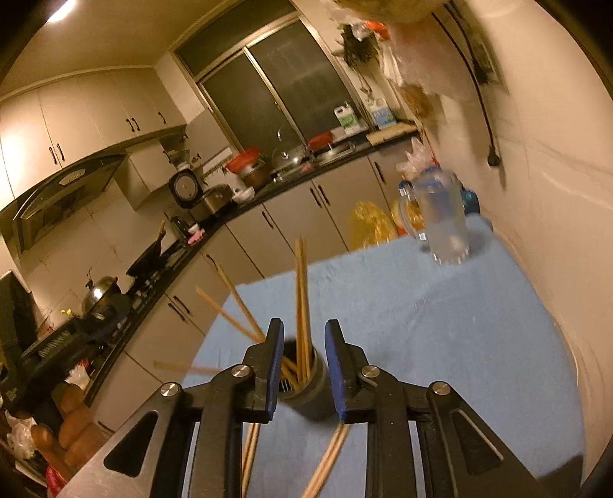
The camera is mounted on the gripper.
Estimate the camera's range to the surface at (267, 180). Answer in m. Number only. 1.77
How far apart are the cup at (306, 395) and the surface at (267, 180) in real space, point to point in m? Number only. 1.77
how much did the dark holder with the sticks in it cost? i can't tell what it cost from a photo.
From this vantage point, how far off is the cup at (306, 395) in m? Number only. 0.22
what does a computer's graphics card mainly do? it mainly renders images and video for the display.
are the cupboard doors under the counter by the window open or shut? the ones i can see look shut.
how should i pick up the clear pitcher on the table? hold it firmly by its handle and keep it level so nothing spills.
